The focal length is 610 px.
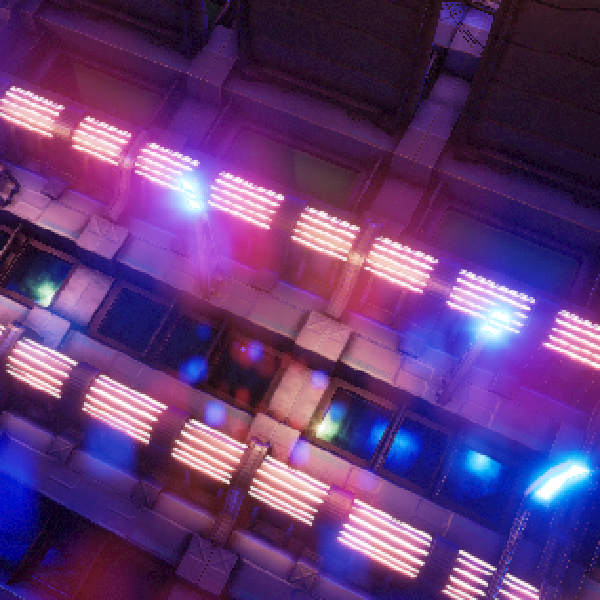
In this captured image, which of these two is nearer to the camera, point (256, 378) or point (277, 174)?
point (256, 378)

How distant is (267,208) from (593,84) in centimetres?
597

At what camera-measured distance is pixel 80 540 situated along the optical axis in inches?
427

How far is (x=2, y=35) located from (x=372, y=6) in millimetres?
8810

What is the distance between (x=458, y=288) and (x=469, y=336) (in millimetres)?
1043

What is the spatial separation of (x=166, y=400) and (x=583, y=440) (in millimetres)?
7588

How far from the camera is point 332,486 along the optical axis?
9789 millimetres

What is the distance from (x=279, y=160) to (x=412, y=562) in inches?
361

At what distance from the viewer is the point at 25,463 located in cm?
1079

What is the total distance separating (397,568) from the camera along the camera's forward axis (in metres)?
9.42

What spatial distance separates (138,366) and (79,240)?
3.01 m

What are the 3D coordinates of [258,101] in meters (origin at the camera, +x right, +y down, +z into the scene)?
(-0.96, -4.21, 14.24)

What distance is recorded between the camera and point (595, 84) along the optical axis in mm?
11310

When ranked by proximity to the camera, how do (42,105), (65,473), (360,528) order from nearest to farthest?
(360,528) → (65,473) → (42,105)

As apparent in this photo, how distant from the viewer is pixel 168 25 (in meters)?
14.7

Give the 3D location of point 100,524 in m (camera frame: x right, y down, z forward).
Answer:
(-3.60, 4.06, 10.31)

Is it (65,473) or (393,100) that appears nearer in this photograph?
(65,473)

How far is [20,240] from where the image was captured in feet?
43.8

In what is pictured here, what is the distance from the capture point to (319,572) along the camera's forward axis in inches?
393

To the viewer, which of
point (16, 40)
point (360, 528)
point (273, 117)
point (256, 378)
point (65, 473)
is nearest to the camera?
point (360, 528)

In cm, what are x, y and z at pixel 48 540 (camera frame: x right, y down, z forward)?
(-473, 453, 1069)

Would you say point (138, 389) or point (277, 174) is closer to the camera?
point (138, 389)

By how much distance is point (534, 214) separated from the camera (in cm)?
1312
